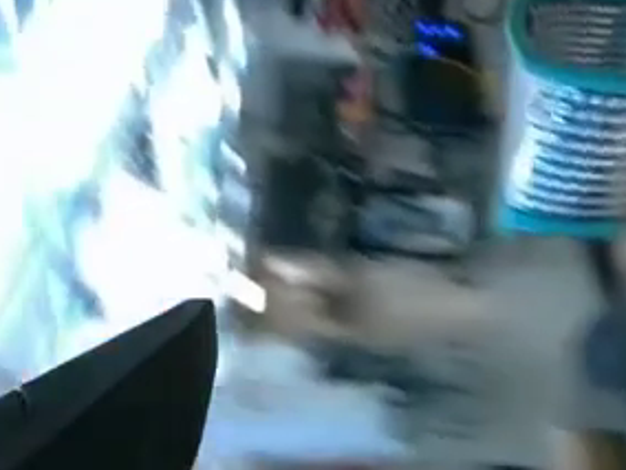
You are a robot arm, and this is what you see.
Operator: what is distance between the surface at <602, 283> and the surface at <380, 67>
A rough figure will do.
Robot: 4.3 metres.
Operator: Determine whether the surface at <583, 111> is located at a distance greater than 1 metre from the camera.
Robot: No.
Operator: Quick check: how far is the surface at <80, 71> from the surface at <25, 188>? A rough figure will do.
Robot: 0.7 metres.
Operator: Please determine how far apart the surface at <93, 252> and the surface at <583, 111> are. A rough figure will do.
Robot: 4.0 metres.
Operator: Of the surface at <380, 67> and the surface at <93, 252>, is the latter farther from the camera?
Robot: No.
Operator: What's the depth of the surface at <25, 188> in this frame? A rough figure will do.
Robot: 3.8 metres.
Operator: How far is the surface at <47, 155> from where the picture was taken? A rough figure will do.
Robot: 3.8 metres.
